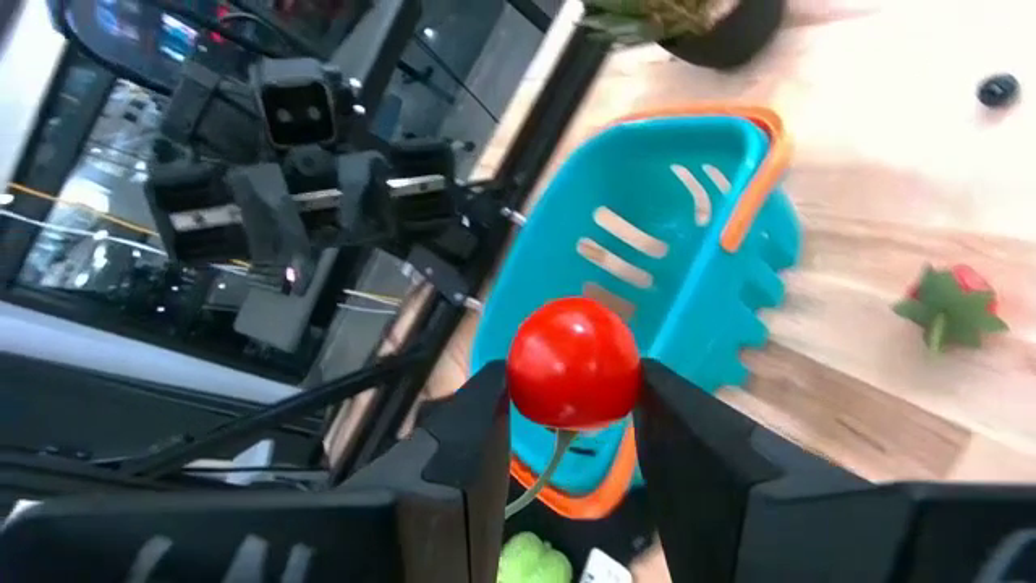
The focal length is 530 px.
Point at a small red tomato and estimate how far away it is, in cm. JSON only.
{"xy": [573, 357], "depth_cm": 9.2}
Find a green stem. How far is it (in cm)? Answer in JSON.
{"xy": [936, 329], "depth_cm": 22.8}
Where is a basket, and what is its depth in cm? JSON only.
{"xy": [659, 234], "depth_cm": 40.2}
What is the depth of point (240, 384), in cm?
297.3
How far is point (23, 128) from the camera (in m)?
2.206
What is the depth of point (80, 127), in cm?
240.4
